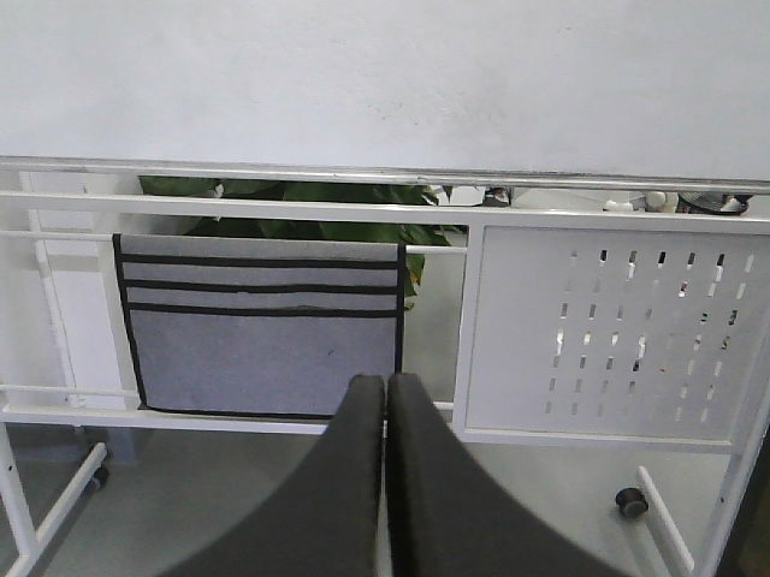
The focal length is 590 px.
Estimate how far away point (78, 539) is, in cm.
125.0
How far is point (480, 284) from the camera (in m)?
0.84
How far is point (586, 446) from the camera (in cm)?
94.0
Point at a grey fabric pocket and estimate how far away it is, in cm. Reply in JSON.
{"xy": [244, 325], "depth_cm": 87.5}
